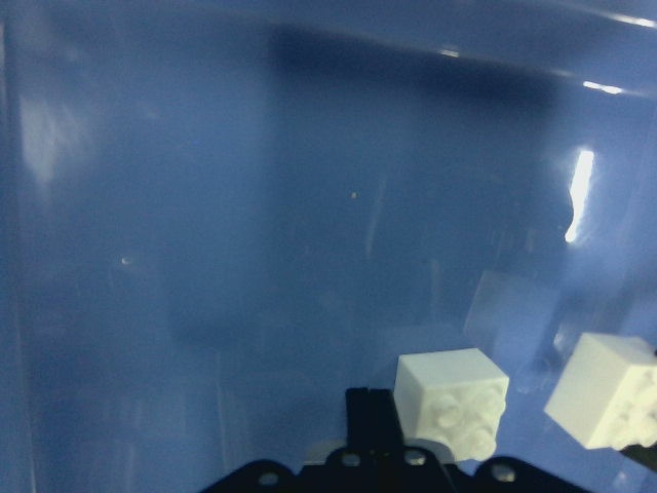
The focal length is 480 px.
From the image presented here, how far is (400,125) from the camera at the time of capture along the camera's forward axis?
13.8 centimetres

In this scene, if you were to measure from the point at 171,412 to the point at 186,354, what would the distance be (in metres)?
0.021

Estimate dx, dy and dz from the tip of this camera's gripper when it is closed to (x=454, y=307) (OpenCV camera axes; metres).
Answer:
(0.030, -0.037, 0.006)

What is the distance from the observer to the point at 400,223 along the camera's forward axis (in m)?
0.149

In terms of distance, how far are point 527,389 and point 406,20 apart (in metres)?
0.147

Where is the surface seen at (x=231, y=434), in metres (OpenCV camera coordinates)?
(-0.033, 0.061, 0.157)

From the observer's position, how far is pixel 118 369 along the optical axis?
0.137m

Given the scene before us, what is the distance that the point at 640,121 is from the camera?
0.535 feet

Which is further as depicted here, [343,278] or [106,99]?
[343,278]

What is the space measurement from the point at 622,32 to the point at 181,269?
14.6 cm

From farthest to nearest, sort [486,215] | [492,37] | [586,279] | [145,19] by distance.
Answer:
1. [586,279]
2. [486,215]
3. [492,37]
4. [145,19]

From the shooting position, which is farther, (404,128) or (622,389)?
(622,389)

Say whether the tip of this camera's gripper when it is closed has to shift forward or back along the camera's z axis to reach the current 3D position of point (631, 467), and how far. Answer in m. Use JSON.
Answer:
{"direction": "forward", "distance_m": 0.074}

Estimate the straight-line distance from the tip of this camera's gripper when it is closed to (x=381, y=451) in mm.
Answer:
41

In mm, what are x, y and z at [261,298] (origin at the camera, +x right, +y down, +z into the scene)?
(-21, 15, 143)

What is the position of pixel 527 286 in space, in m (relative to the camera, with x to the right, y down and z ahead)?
(0.071, 0.014, 0.173)

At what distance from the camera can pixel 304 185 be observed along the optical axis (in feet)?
0.444

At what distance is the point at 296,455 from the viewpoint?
0.550ft

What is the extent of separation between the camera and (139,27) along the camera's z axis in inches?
4.36

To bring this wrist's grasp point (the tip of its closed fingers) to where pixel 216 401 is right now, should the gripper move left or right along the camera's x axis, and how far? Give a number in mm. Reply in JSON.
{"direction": "left", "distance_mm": 49}

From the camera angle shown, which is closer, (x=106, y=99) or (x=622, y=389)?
(x=106, y=99)

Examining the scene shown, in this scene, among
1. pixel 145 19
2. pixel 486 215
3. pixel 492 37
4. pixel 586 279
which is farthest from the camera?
pixel 586 279

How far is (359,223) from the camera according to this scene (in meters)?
0.145

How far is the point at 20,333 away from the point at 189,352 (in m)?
0.044

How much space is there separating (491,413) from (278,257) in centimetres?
8.7

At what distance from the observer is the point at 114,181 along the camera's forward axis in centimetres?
12.0
